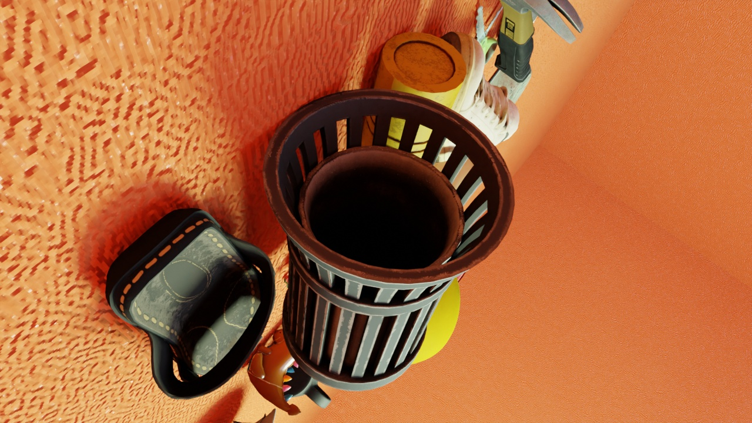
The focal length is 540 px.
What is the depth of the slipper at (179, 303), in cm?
40.4
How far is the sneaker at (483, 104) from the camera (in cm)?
58.2
